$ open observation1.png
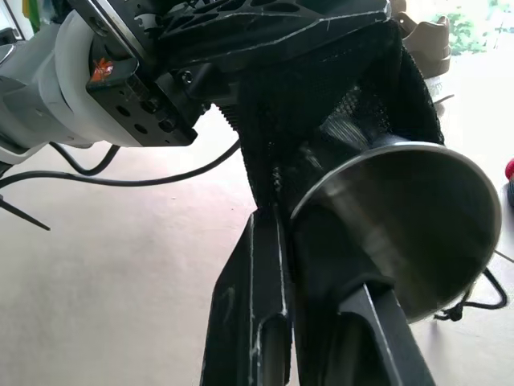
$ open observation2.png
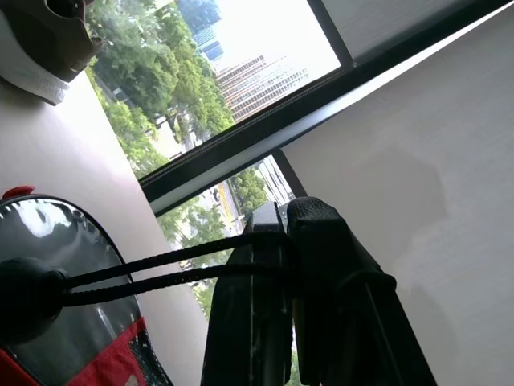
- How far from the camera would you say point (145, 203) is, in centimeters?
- 50.0 centimetres
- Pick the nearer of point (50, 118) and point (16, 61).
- Point (16, 61)
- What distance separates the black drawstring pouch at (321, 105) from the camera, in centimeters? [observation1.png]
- 9.3 centimetres
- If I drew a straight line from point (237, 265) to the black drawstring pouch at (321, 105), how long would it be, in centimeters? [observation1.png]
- 5.4 centimetres
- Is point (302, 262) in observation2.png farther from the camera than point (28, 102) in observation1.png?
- No
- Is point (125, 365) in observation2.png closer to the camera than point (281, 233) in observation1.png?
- No
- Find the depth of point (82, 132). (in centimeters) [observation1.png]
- 16.4 centimetres
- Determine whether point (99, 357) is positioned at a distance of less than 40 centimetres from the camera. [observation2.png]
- Yes
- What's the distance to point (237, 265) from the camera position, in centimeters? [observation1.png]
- 6.6 centimetres
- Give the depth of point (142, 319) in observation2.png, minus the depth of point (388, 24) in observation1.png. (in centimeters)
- 18.5 centimetres
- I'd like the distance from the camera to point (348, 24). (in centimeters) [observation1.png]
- 8.0 centimetres
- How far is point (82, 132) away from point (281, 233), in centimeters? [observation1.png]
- 13.8 centimetres
